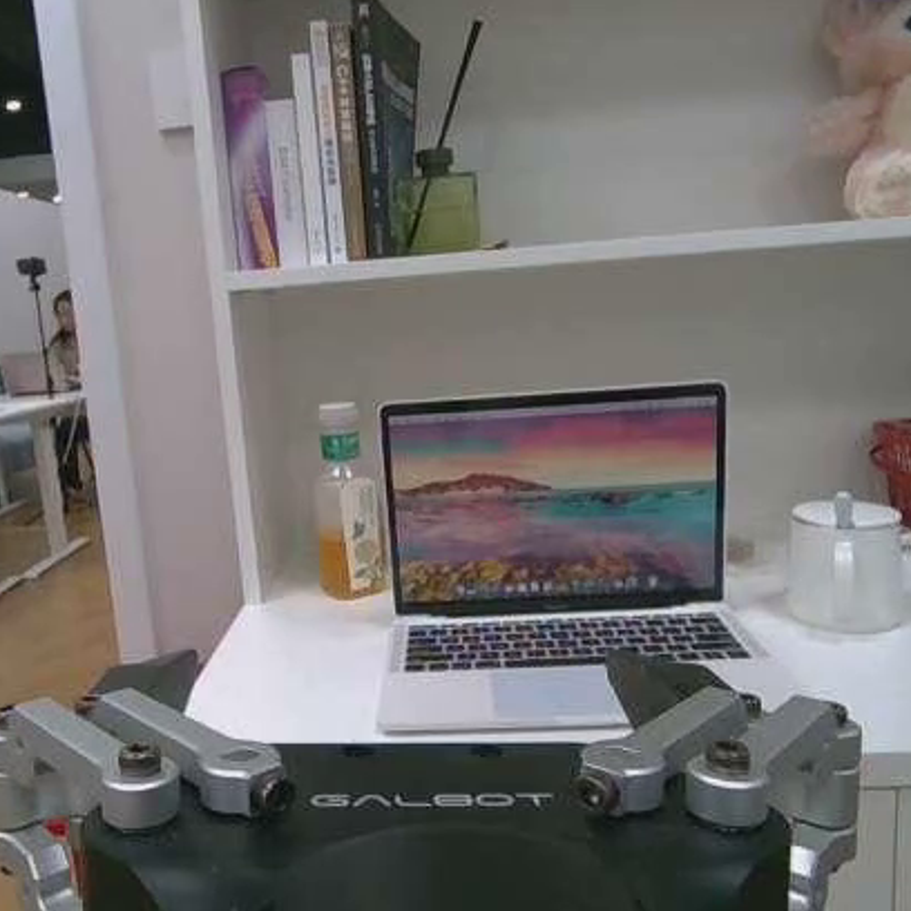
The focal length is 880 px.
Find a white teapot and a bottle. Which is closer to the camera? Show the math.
White teapot: at (849, 566), depth ≈ 72.3 cm
Bottle: at (351, 501), depth ≈ 90.6 cm
Depths: 72.3 < 90.6
Closer to the camera: white teapot
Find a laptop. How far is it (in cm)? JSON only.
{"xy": [557, 552], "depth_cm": 79.9}
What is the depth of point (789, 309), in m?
1.055
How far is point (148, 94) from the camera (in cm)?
108.1
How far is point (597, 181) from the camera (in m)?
1.048
